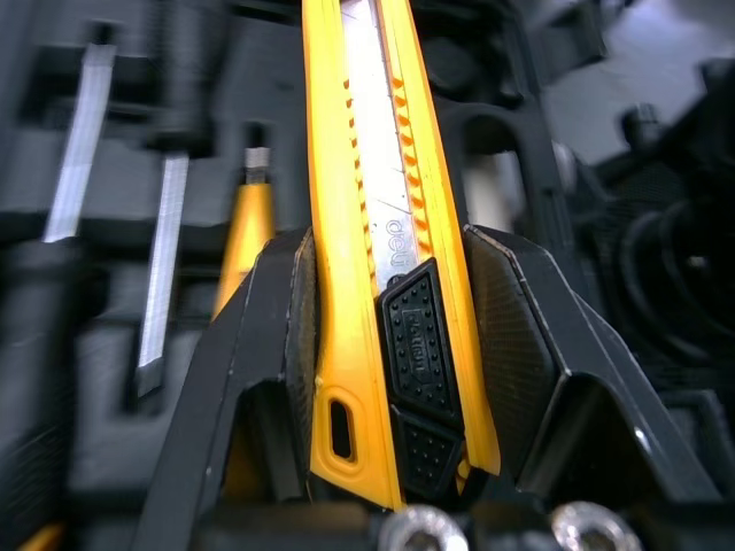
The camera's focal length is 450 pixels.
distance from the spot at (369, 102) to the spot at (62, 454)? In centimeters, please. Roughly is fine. ~11 cm.
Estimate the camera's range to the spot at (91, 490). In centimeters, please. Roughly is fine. ~10 cm.
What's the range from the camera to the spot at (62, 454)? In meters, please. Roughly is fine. ~0.10 m.
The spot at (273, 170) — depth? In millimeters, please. ~147 mm.
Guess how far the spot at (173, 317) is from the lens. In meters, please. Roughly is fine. ~0.12 m.
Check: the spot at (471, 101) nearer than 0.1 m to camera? Nope.
